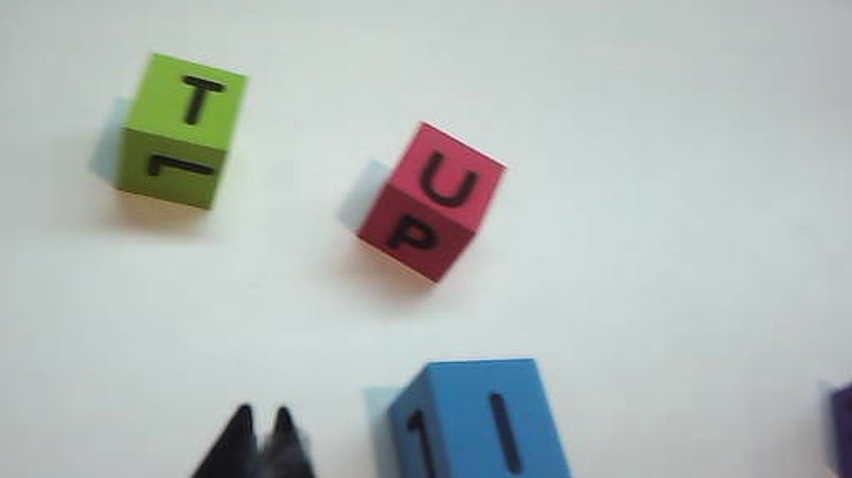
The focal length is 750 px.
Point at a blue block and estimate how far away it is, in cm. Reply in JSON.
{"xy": [474, 440], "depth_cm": 29.2}
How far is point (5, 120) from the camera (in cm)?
38.7
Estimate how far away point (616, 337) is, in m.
0.403
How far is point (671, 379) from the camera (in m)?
0.395
